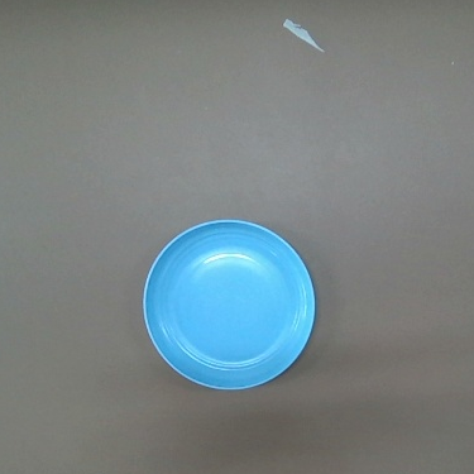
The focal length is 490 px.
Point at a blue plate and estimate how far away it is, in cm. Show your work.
Position in the image: (230, 303)
Edge pixels: (143, 304), (314, 304)
Span in pixels = 314 - 143 = 171 px
Actual span ~ 19.8 cm
Distance from the camera = focal length * actual span / span in pixels = 490 * 19.8 / 171 = 56.7 cm
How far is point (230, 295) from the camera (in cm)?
58.4
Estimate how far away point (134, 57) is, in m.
0.559
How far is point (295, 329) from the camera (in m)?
0.579
